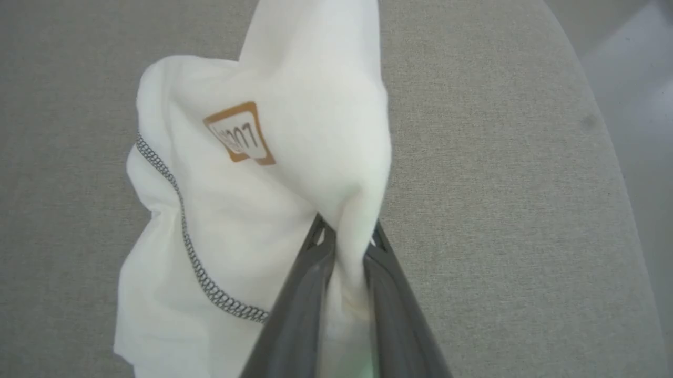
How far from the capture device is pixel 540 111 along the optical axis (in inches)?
7.77

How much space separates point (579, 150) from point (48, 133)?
0.397 m

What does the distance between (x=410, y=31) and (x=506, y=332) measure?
235mm

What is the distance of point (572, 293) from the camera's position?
0.515 ft

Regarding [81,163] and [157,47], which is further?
[157,47]

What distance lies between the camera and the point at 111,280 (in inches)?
5.94

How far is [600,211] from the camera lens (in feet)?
0.572

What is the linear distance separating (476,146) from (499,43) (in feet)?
0.367

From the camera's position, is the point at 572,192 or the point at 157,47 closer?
the point at 572,192

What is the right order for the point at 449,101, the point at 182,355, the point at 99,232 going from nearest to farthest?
the point at 182,355
the point at 99,232
the point at 449,101

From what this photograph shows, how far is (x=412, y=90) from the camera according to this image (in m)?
0.197

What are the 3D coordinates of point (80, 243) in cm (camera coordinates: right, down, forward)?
(-16.1, 3.5, 15.7)

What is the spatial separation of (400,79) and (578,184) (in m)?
0.150

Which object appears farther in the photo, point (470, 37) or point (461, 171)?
point (470, 37)

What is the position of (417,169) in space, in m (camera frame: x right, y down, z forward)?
(0.056, -0.013, 0.178)

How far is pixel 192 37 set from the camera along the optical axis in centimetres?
21.2

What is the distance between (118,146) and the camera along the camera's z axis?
0.582ft

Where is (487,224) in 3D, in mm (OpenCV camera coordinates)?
(101, 25, 171)

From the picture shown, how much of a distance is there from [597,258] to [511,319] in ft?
0.246

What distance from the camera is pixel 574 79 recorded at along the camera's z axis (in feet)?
0.691

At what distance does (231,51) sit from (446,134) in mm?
180

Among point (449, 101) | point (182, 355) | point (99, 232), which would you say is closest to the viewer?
point (182, 355)

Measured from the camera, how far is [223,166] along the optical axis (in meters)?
0.116
